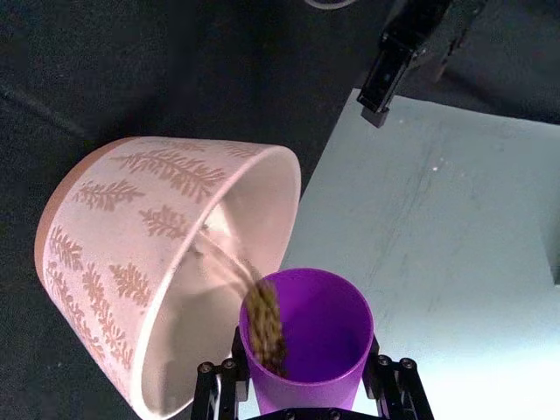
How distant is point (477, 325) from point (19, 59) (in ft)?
2.65

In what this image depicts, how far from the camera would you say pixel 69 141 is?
14.3 centimetres

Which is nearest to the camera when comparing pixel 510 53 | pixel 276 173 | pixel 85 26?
pixel 85 26

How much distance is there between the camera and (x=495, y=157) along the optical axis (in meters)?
0.77

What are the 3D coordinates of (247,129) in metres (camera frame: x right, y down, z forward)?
(-0.027, -0.068, 0.291)

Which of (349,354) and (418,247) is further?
(418,247)

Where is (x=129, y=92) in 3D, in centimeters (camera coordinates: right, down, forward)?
(-7.0, -5.6, 16.1)

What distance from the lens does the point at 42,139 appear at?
0.13m

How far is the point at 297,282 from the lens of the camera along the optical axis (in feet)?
0.53

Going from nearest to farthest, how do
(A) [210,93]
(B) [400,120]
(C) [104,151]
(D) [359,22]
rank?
(C) [104,151] < (A) [210,93] < (D) [359,22] < (B) [400,120]

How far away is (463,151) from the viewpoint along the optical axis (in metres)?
0.78

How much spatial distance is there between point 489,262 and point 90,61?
79.4 centimetres

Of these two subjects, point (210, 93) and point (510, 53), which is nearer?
point (210, 93)

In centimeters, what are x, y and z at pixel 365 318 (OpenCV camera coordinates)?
(3.7, 4.6, 14.6)

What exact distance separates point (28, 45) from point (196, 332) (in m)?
0.16

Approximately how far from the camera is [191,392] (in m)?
0.17

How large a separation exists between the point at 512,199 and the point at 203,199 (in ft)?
2.68

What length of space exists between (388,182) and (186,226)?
0.75 metres

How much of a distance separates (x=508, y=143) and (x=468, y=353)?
0.47 meters

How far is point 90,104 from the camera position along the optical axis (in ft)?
0.47

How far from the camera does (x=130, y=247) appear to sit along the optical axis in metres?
0.12

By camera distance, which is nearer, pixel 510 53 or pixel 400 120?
pixel 510 53

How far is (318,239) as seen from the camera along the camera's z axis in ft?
2.62
